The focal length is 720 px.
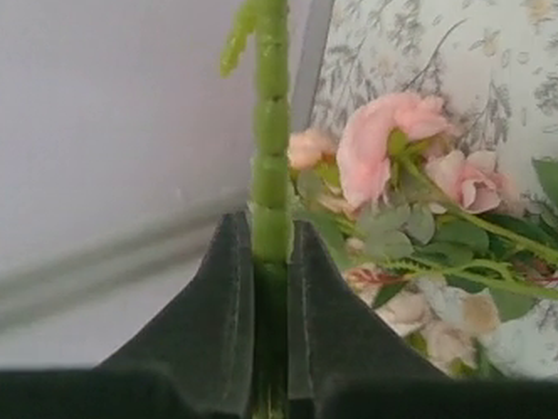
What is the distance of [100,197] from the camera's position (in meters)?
0.530

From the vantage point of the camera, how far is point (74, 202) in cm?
52.0

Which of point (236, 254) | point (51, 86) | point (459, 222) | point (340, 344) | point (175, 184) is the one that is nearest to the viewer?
point (340, 344)

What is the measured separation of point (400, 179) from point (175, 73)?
0.182 metres

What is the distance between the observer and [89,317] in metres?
0.532

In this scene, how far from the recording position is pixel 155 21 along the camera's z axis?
0.467 metres

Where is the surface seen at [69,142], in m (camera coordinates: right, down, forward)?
(-0.140, -0.046, 0.485)

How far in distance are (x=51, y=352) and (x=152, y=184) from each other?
139 mm

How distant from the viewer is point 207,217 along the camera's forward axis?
60.9 cm

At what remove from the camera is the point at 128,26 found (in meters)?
0.458

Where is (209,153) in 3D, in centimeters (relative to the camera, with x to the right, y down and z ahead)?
(-5.5, -4.5, 57.3)

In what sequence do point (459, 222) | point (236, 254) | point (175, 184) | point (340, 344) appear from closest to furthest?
point (340, 344) < point (236, 254) < point (459, 222) < point (175, 184)

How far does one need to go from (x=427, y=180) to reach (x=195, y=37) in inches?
7.58

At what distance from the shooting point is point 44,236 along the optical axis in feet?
1.708

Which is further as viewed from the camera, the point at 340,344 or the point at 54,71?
the point at 54,71

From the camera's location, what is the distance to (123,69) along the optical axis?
0.476m

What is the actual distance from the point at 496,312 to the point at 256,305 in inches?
15.41

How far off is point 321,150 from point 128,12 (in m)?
0.164

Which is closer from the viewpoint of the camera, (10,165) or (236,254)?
(236,254)

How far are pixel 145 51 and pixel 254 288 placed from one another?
15.71 inches

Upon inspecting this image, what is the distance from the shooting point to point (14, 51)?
1.383 feet

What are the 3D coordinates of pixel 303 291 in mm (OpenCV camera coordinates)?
(3, 11, 103)
